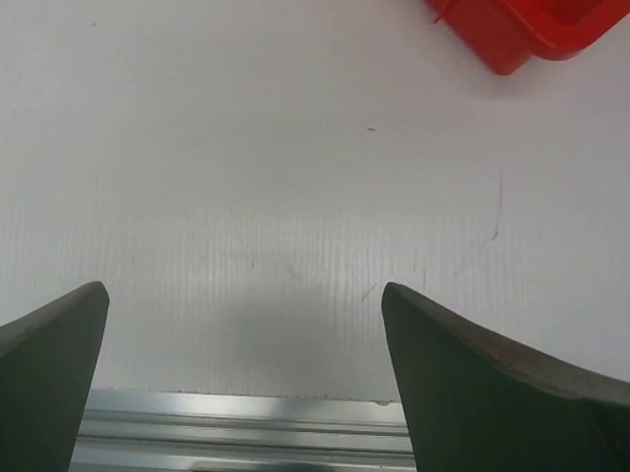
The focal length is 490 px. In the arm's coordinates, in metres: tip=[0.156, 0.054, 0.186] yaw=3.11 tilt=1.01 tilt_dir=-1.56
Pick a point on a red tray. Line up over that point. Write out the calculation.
Red tray: pixel (517, 6)
Going straight down, the gripper lands at: (260, 301)
Error right in the picture ~ 0.139 m
Error up in the picture ~ 0.152 m
Picture right, in the arm's axes = (cos(yaw), sin(yaw)) = (cos(3.11), sin(3.11)) = (-1.000, 0.032)
Picture up, in the arm's axes = (-sin(yaw), cos(yaw)) = (-0.032, -1.000)
Move = error right * picture right + error up * picture up = 0.139 * (-1.000, 0.032) + 0.152 * (-0.032, -1.000) = (-0.144, -0.148) m
Goal = tip + move = (0.156, 0.054) + (-0.144, -0.148) = (0.012, -0.094) m
Length of the move = sqrt((-0.144)**2 + (-0.148)**2) = 0.206 m
Lined up to begin with (within 0.02 m)? 0.206 >= 0.02, so no
